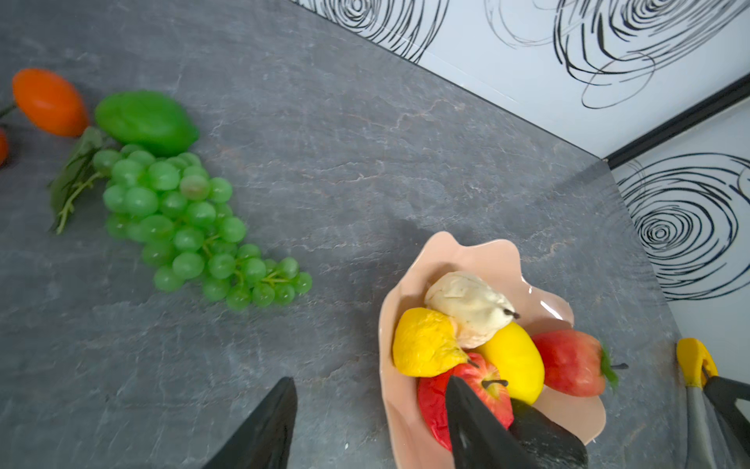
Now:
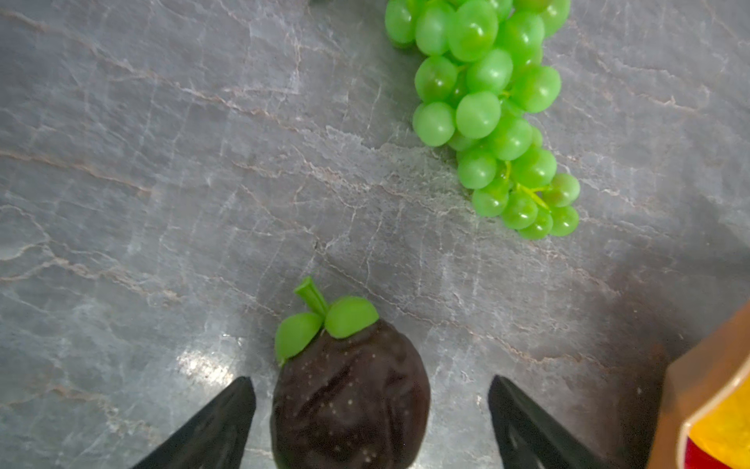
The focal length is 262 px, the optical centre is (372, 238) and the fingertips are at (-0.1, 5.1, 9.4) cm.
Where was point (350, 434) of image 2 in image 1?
out of view
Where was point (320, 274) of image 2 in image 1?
[117, 418]
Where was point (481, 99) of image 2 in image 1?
[181, 258]
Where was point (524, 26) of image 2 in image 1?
[193, 212]
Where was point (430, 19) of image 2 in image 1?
[132, 226]
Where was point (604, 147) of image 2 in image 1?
[326, 221]
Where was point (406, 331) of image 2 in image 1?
[210, 418]
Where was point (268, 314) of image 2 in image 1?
out of view
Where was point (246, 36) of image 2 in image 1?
out of view
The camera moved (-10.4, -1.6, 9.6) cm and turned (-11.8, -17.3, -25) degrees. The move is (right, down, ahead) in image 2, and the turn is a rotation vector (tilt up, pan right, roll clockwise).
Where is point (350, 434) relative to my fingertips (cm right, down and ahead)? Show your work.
In image 1: out of view, so can't triangulate
Estimated depth ≈ 8.2 cm
Right of the camera ≈ -0.7 cm
Down from the camera ≈ 5.8 cm
From the fingertips = (right, down, depth) - fingertips = (-0.7, 5.8, 8.2) - (-0.1, 5.1, 9.4) = (-0.6, 0.7, -1.2) cm
Would closing now pinch that exact spot? yes
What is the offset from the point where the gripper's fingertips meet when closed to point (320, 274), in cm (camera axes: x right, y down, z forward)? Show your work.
In image 1: (117, 418)
Lens distortion: small
Without the rotation = (117, 418) rotated by (11.8, 17.3, 25) degrees = (222, 247)
Parallax in x = 222 - 320 = -98 px
Pixels from centre = 222 - 372 = -150 px
Depth = (focal length × move right - pixels from centre × move ahead) / parallax = (262 × (-10.4) - (-150) × 9.6) / (-98) = (-2724.8 - (-1440)) / (-98) = -1284.8 / (-98) = 13.1 cm
Right of the camera = (x - centre x) × depth / focal length = (320 - 372) × 13.1 / 262 = -2.6 cm
Down from the camera = (y - centre y) × depth / focal length = (274 - 238) × 13.1 / 262 = 1.8 cm
From the fingertips = (right, down, depth) - fingertips = (-2.6, 1.8, 13.1) - (-0.1, 5.1, 9.4) = (-2.5, -3.3, 3.7) cm
Would closing now pinch that exact spot? no
